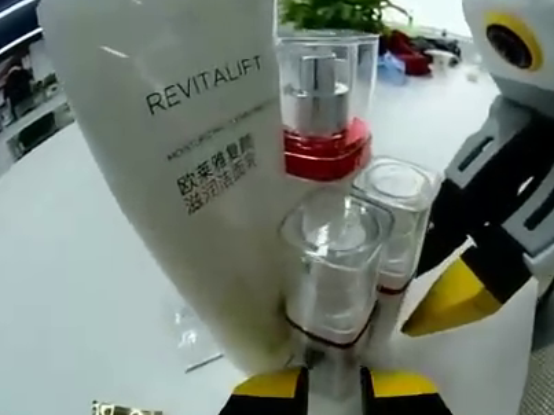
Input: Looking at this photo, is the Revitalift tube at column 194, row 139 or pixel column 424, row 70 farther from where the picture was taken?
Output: pixel column 424, row 70
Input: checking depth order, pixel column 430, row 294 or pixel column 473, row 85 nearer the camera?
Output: pixel column 430, row 294
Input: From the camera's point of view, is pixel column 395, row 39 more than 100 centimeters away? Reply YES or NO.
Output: NO.
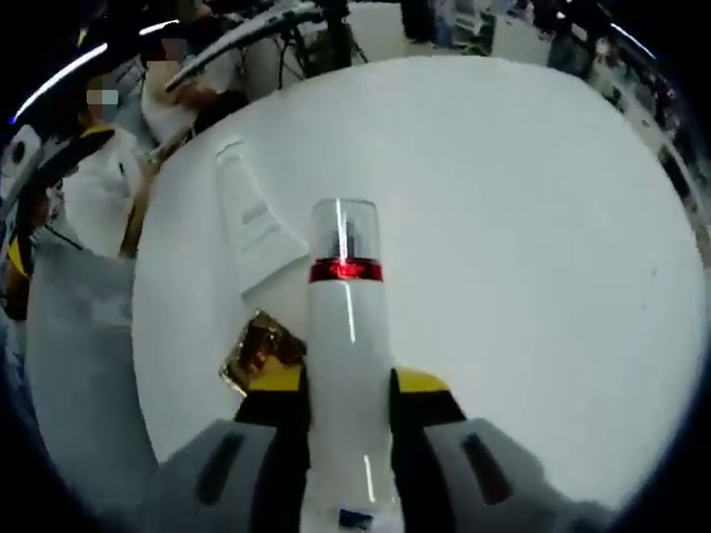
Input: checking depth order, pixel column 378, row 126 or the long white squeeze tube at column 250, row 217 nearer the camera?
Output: long white squeeze tube at column 250, row 217
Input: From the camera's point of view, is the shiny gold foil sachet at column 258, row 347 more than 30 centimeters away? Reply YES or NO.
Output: NO.
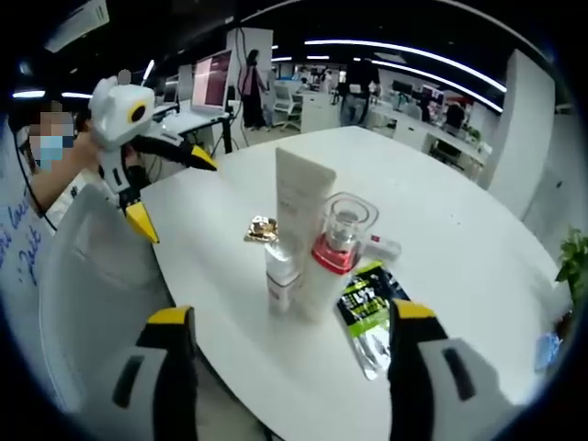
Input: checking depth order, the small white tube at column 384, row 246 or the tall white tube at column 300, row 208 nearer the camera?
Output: tall white tube
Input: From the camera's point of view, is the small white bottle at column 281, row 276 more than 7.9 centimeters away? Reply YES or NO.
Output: YES.
